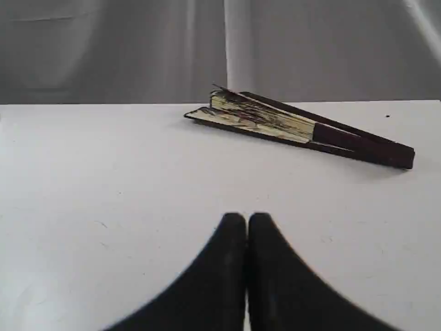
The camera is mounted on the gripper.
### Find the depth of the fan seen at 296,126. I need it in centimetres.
about 58.0 centimetres

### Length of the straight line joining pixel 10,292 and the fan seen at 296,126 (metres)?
about 0.386 metres

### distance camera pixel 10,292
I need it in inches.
about 15.2 inches

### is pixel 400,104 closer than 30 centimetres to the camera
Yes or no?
no

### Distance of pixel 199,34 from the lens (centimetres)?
about 134.6 centimetres

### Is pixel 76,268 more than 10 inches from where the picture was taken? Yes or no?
yes

